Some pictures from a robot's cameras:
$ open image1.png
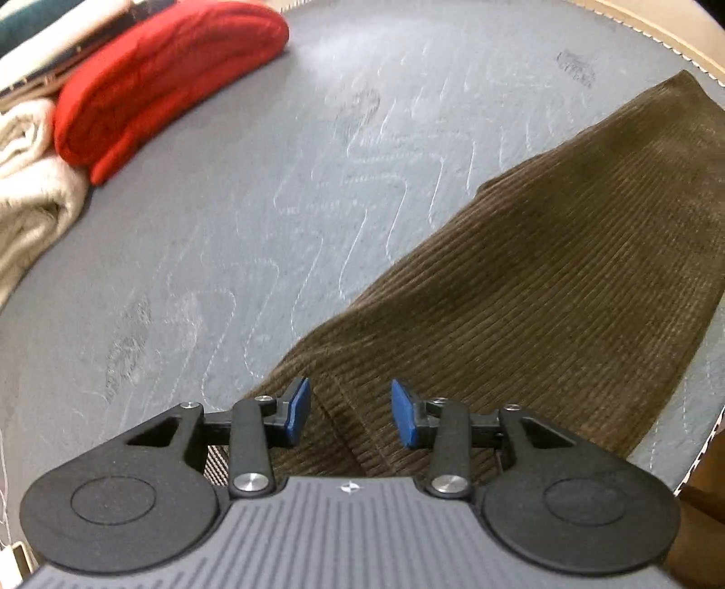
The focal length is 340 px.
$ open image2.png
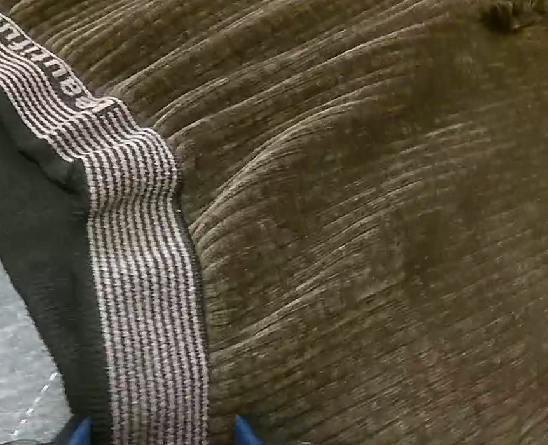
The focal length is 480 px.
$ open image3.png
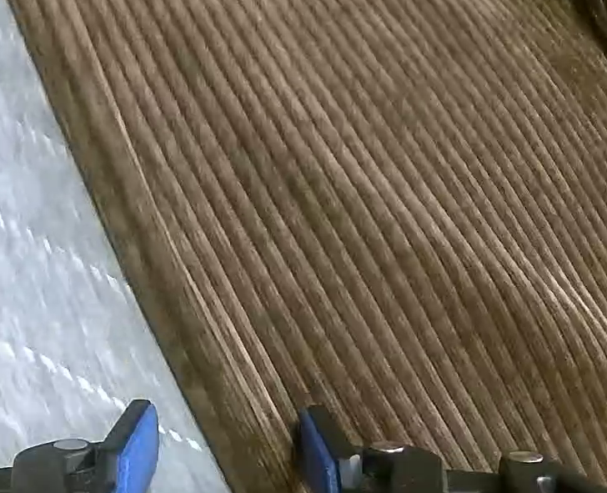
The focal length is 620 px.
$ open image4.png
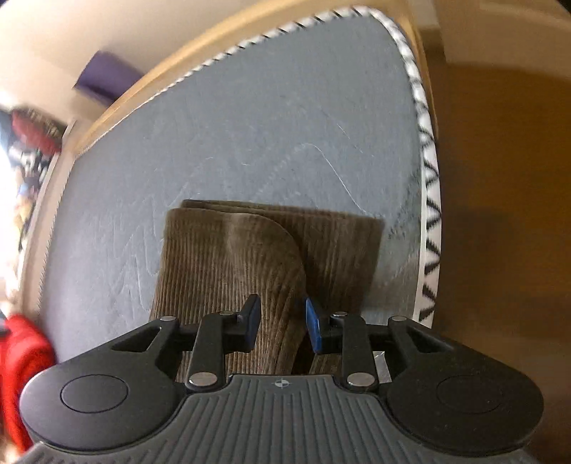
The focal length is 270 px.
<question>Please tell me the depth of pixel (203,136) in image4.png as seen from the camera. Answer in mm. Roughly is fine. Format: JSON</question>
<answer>{"answer_mm": 359}</answer>
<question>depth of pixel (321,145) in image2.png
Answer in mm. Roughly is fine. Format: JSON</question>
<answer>{"answer_mm": 196}</answer>
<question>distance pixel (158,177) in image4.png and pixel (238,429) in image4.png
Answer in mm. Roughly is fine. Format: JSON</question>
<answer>{"answer_mm": 430}</answer>
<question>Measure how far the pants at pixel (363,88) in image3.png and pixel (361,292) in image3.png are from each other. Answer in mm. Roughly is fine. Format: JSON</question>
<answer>{"answer_mm": 75}</answer>
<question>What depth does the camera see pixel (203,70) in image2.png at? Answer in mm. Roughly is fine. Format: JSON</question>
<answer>{"answer_mm": 203}</answer>
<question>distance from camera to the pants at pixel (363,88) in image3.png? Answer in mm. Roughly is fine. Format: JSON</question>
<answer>{"answer_mm": 217}</answer>
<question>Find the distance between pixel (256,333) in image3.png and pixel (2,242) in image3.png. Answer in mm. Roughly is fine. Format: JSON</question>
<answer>{"answer_mm": 84}</answer>
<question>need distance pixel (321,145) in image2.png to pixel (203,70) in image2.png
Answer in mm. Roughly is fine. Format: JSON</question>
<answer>{"answer_mm": 61}</answer>
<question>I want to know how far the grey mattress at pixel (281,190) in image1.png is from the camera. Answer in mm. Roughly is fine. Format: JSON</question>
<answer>{"answer_mm": 387}</answer>
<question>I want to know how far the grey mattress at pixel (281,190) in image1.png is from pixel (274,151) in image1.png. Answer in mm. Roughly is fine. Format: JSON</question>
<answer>{"answer_mm": 93}</answer>
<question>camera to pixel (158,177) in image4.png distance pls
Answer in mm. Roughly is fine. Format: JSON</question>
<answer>{"answer_mm": 398}</answer>
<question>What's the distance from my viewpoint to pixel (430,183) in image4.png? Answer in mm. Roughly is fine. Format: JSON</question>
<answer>{"answer_mm": 182}</answer>
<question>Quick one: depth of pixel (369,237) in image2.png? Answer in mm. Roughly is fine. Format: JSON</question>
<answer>{"answer_mm": 193}</answer>
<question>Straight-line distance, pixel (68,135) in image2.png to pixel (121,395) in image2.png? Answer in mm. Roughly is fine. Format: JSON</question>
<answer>{"answer_mm": 102}</answer>
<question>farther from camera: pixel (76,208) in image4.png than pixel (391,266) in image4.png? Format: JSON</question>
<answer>{"answer": true}</answer>
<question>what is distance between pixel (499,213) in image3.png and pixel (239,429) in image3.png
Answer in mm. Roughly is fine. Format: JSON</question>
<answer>{"answer_mm": 115}</answer>
